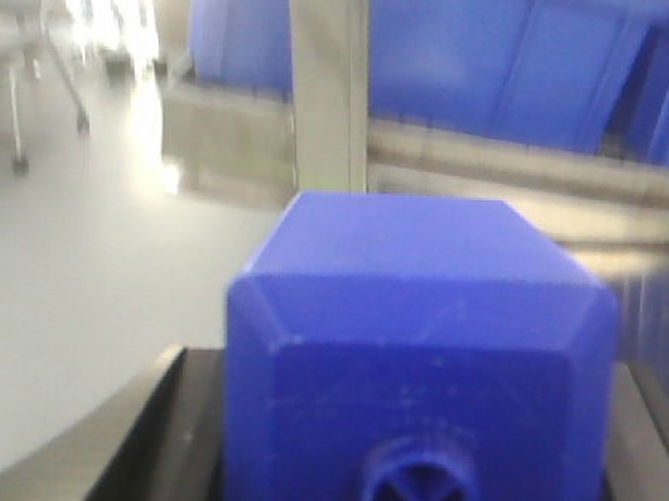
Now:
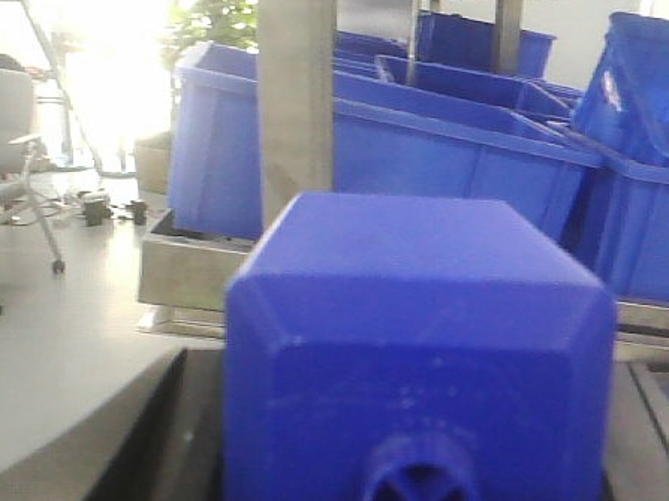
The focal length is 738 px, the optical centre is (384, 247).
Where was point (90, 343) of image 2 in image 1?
[116, 197]
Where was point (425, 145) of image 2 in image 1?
out of view
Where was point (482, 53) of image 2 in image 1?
out of view
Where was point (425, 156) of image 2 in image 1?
[472, 6]
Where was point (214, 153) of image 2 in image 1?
out of view
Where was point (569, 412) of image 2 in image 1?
on the gripper
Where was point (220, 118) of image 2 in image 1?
out of view
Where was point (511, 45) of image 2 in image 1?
out of view
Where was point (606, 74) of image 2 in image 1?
out of view
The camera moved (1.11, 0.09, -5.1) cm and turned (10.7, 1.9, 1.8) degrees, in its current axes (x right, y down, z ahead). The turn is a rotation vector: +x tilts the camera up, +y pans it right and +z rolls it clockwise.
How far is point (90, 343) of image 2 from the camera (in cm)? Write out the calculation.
Match in image 1: (116, 197)
Lens distortion: small
Corrected for the turn = (116, 197) rotated by (-10.7, -1.9, -1.8) degrees = (87, 345)
Shift in x = 87 - 90 = -3 px, too small to triangulate
Depth by eye ≈ 239.3 cm
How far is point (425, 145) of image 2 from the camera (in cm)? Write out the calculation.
Match in image 1: out of view, so can't triangulate
Depth by eye ≈ 80.5 cm
